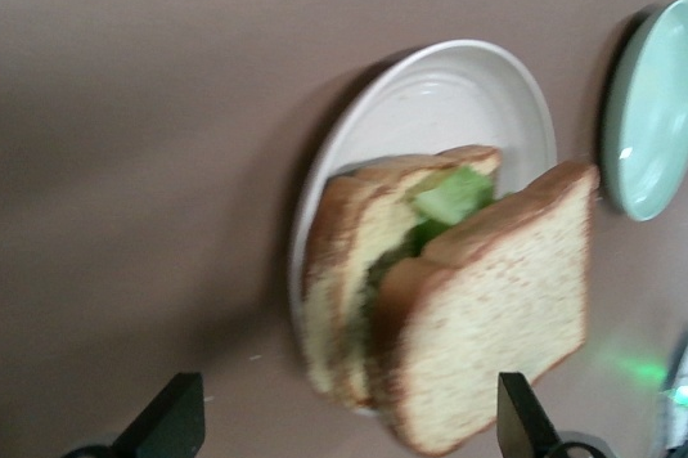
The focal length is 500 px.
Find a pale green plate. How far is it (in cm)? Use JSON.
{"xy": [655, 106], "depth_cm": 47.6}
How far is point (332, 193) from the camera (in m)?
0.201
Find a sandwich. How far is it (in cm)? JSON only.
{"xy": [440, 286], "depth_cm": 18.8}
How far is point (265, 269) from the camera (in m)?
0.217
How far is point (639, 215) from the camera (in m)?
0.471
